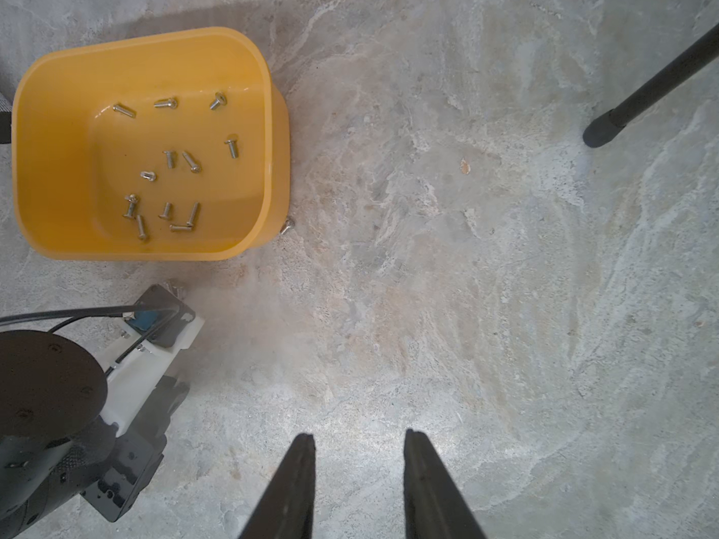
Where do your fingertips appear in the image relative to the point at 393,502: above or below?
Above
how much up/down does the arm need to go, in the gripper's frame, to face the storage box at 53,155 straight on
18 mm up
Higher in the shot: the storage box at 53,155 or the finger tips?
The storage box at 53,155
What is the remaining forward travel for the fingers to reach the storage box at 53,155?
Approximately 270 mm
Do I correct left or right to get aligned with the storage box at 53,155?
Left
